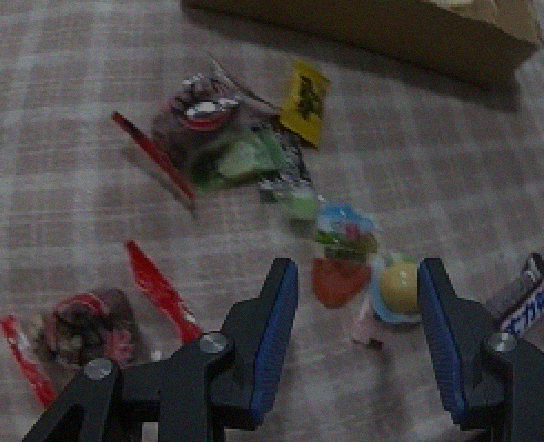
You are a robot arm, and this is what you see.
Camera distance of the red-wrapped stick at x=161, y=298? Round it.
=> Maybe 16 cm.
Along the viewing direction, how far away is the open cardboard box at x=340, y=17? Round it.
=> 22 cm.
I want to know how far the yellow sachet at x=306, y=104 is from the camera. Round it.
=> Somewhere near 21 cm.
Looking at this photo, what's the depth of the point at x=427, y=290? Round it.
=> About 10 cm.
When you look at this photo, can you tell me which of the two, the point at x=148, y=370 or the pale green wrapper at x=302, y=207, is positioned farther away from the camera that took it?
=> Probably the pale green wrapper at x=302, y=207.
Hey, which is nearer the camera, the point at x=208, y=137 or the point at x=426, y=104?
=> the point at x=208, y=137
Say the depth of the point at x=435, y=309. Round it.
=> Somewhere near 9 cm.
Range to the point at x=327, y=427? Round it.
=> It's roughly 17 cm from the lens.
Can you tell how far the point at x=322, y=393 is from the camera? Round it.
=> About 18 cm from the camera.
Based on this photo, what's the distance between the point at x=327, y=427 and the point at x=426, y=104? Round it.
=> It's about 21 cm.
